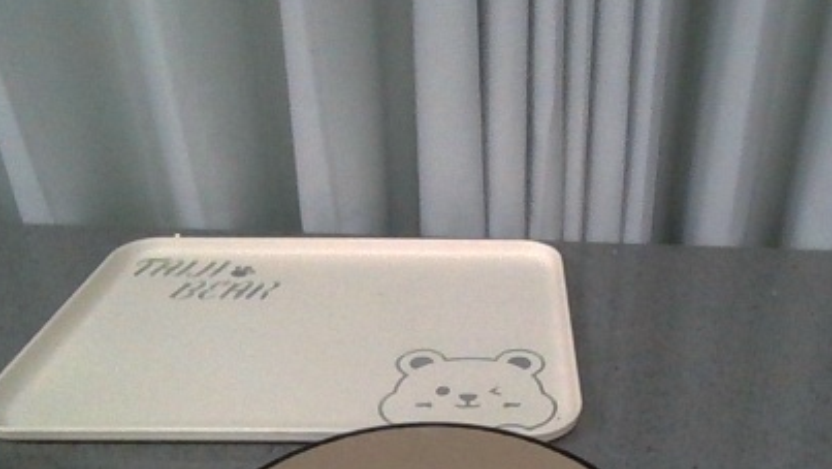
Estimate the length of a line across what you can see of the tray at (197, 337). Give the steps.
True size ≈ 37.8 cm
Edge pixels: (34, 338), (570, 338)
Apparent size = 570 - 34 = 536 px
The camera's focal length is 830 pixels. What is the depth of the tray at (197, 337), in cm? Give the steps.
Depth = focal length · true size / apparent size = 830 · 37.8 / 536 = 58.5 cm
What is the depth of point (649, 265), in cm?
70.9
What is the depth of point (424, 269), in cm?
69.1
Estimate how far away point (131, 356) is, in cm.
57.2
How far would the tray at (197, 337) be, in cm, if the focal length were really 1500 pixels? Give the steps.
Depth = focal length · true size / apparent size = 1500 · 37.8 / 536 = 105.8 cm
